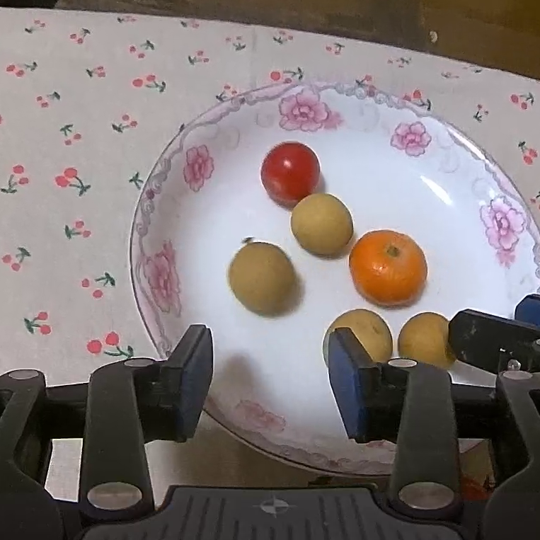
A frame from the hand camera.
the red tomato breadth (m):
0.028
the orange width, estimated (m):
0.034
line length the red tomato @ (289, 172) to the tan round fruit @ (320, 216) (m):
0.025
the tan round fruit @ (320, 216) - width (m):
0.028
measured depth of the orange (m):
0.220
